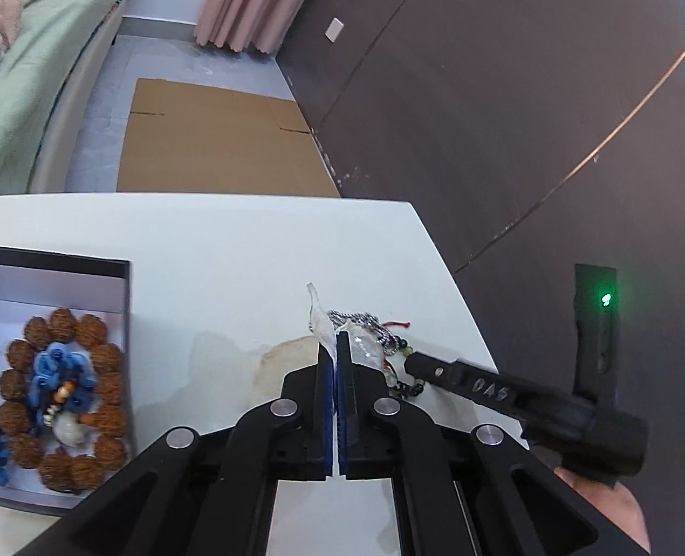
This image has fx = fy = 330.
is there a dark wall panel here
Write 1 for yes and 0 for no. 1
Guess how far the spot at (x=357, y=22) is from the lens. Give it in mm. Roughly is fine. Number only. 936
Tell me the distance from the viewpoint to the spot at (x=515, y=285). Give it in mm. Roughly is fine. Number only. 634
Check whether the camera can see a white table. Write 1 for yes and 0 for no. 1
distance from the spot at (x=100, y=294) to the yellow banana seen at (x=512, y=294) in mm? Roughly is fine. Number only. no yellow banana visible
